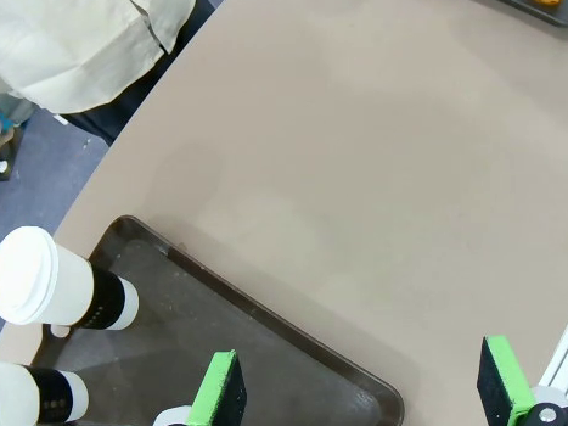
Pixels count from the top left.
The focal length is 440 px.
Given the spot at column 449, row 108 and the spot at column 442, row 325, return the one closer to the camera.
The spot at column 442, row 325
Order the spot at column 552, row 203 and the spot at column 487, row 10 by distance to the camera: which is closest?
The spot at column 552, row 203
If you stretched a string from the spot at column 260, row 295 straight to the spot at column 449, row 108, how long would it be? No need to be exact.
30 cm
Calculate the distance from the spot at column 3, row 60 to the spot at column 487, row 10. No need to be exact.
69 cm
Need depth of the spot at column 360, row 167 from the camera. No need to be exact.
48 cm
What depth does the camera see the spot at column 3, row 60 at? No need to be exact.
54 cm
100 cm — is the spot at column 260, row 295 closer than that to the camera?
Yes
